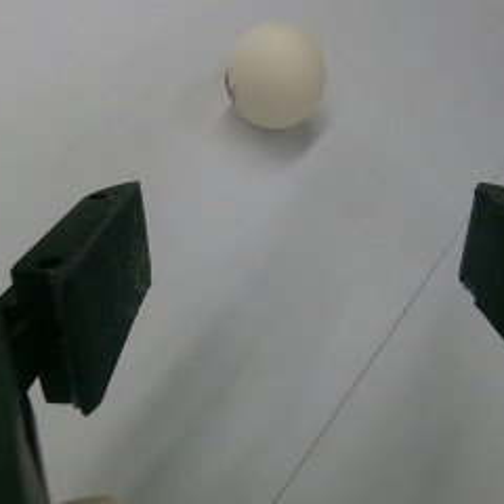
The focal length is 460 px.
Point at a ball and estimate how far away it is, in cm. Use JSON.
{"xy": [274, 72], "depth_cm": 16.3}
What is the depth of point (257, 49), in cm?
16.4
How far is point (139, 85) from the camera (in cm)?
19.7
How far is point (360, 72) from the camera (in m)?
0.22
